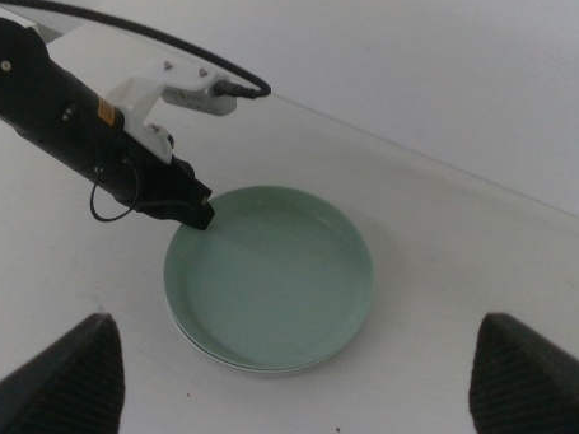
Q1. Tell me the width of the mint green bowl in the real world.
A) 0.041 meters
B) 0.089 meters
C) 0.192 meters
D) 0.412 meters
A1. C) 0.192 meters

